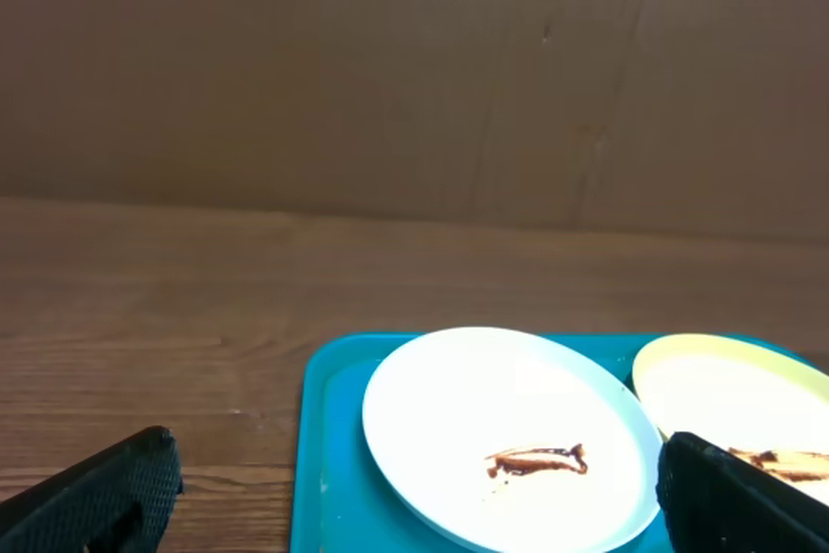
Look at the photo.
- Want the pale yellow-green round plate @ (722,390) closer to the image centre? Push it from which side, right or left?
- right
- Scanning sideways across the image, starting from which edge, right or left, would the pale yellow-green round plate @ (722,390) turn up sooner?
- right
